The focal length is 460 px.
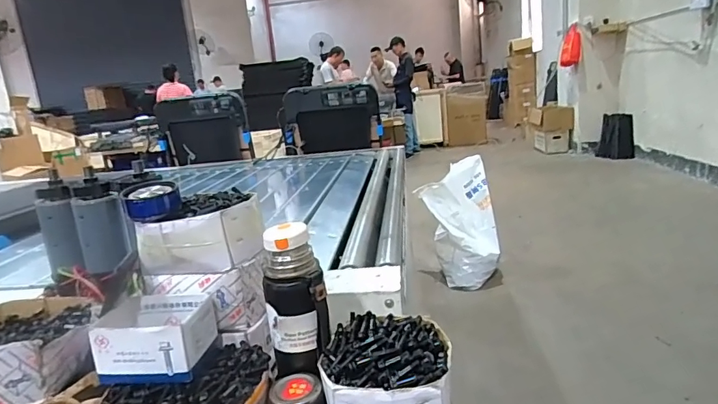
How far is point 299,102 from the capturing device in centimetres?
236.8

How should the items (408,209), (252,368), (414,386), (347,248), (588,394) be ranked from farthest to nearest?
(408,209) → (588,394) → (347,248) → (252,368) → (414,386)

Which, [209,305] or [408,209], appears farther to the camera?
[408,209]

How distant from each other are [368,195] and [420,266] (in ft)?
3.909

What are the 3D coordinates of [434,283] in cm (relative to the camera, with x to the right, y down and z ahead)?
(39.0, 41.8, 238.6)

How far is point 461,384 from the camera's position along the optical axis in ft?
5.132

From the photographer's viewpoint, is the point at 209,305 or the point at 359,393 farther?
the point at 209,305

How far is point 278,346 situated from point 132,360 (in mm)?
163

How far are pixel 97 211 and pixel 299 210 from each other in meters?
0.636

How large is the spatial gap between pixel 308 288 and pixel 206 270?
5.59 inches

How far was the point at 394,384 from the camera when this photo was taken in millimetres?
487

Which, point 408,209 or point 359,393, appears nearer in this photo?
point 359,393

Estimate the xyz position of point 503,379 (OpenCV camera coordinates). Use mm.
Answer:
(509, 625, 1632)

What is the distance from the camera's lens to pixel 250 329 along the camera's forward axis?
2.042ft

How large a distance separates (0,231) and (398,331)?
1.232 m

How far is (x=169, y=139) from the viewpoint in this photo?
2502mm

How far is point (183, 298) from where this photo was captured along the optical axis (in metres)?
0.601

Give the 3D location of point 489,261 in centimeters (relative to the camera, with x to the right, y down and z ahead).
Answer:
(66.3, 30.2, 234.1)

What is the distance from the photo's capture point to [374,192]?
4.812ft

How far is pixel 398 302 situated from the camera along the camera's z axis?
29.54 inches

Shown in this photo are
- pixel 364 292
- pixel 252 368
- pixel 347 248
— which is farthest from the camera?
pixel 347 248

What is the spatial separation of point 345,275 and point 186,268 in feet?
1.019

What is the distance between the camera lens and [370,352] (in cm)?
53.7
